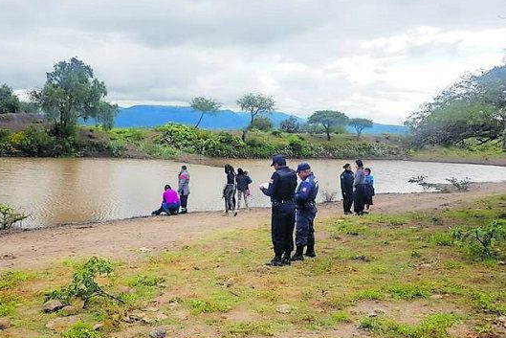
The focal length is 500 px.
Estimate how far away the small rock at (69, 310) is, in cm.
647.7
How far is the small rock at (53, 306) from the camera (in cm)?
662.5
